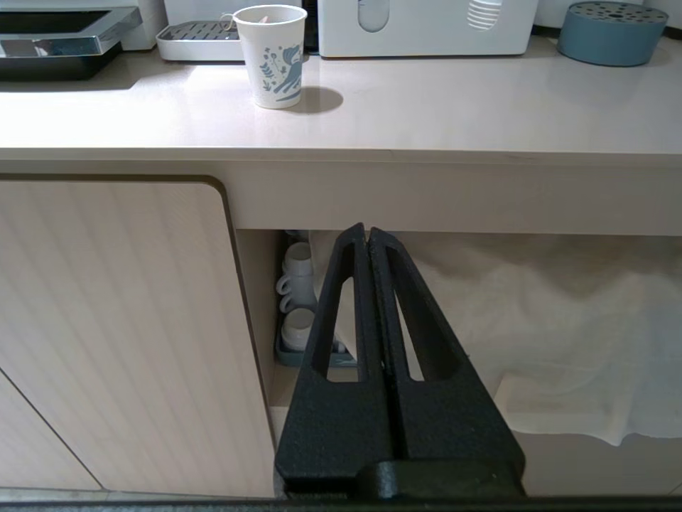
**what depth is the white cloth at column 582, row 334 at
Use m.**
0.736 m

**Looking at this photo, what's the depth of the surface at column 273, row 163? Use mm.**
454 mm

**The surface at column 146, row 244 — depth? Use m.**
0.511 m

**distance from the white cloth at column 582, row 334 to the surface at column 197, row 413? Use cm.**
64.0 cm

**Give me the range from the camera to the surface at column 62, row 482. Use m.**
0.983 m

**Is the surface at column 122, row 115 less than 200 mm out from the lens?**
no

